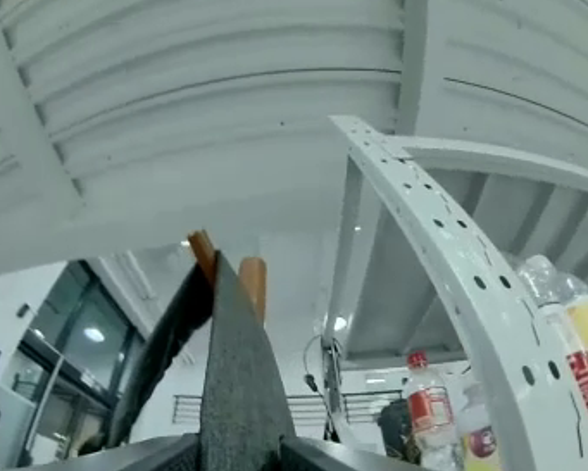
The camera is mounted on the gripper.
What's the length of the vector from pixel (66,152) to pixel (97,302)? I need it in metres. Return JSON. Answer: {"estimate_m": 4.06}
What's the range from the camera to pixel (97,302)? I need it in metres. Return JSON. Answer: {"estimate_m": 3.93}
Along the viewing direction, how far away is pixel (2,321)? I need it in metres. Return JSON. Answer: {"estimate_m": 1.69}
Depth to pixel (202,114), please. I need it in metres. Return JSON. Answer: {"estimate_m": 1.22}
